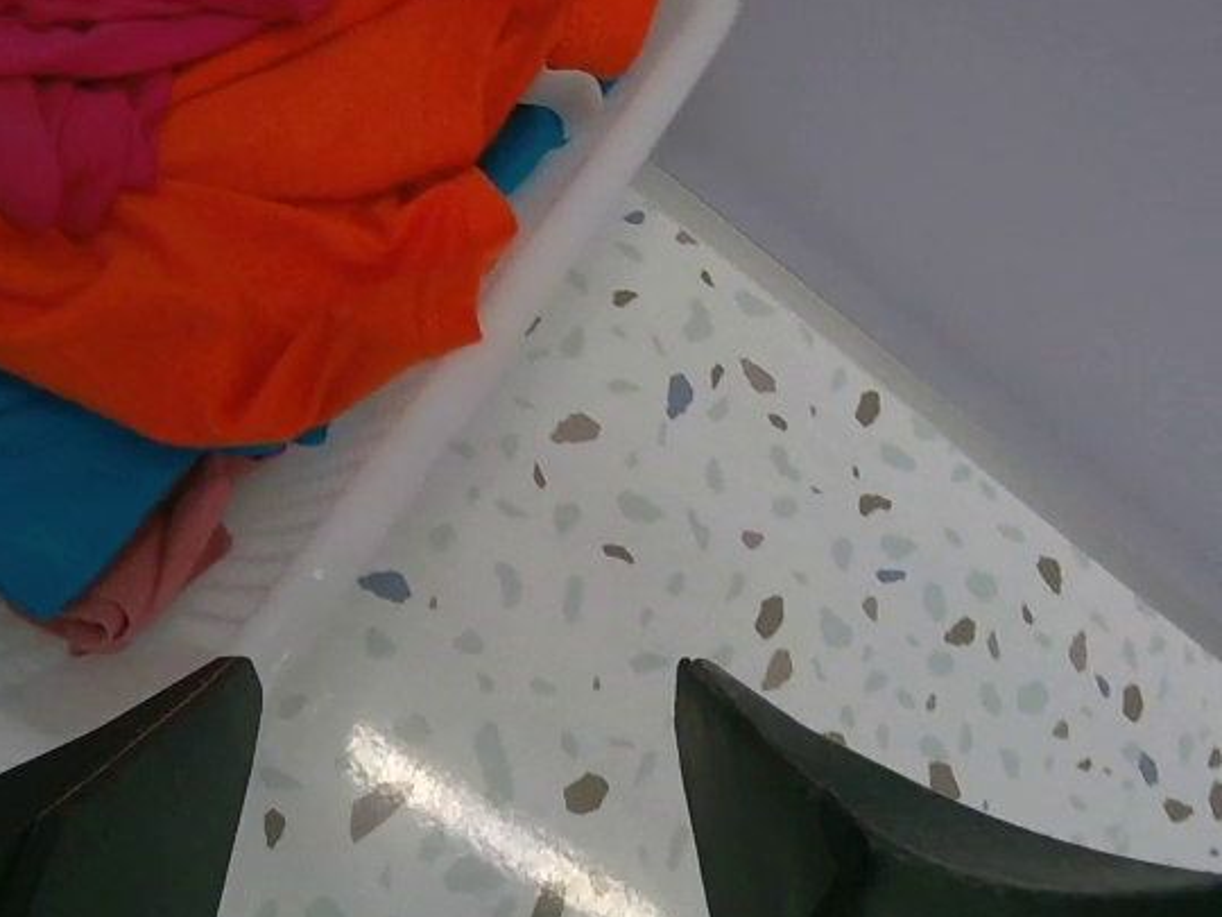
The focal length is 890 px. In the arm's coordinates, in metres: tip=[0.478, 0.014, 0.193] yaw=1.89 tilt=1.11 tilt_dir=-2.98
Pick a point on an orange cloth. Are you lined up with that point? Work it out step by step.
Orange cloth: at (320, 234)
Spot straight below the gripper: (327, 717)
Gap right in the picture ≈ -0.021 m
Gap up in the picture ≈ 0.138 m
Picture right, in the arm's axes = (cos(yaw), sin(yaw)) = (cos(1.89), sin(1.89)) = (-0.314, 0.949)
Picture up, in the arm's axes = (-sin(yaw), cos(yaw)) = (-0.949, -0.314)
Move = gap right · picture right + gap up · picture up = -0.021 · (-0.314, 0.949) + 0.138 · (-0.949, -0.314) = (-0.124, -0.063) m
Target = tip + move = (0.478, 0.014) + (-0.124, -0.063) = (0.354, -0.049) m
Distance to move = √((-0.124)² + (-0.063)²) = 0.139 m
Lined up (within 0.02 m)? 0.139 ≥ 0.02, so no
